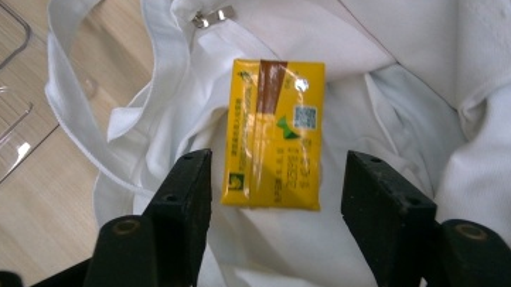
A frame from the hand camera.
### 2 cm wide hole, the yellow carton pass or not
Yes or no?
no

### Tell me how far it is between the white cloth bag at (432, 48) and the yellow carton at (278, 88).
12.2 cm

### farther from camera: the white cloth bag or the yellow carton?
the white cloth bag

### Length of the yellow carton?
6.1 cm

